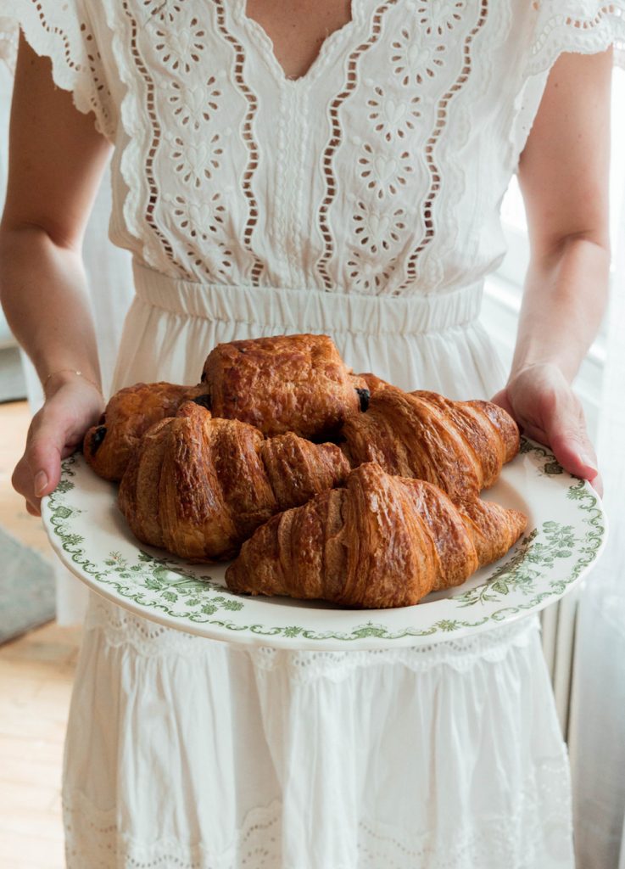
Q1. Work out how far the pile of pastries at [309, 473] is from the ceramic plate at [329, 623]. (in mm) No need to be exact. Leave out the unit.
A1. 113

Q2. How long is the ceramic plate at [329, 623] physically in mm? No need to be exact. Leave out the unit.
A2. 287

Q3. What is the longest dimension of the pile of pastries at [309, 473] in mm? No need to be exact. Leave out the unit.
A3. 262

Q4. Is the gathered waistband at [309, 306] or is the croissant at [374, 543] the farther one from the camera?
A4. gathered waistband

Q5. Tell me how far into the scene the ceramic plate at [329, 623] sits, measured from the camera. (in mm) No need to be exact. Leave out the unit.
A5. 770

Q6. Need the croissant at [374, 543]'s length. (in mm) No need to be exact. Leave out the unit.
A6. 168

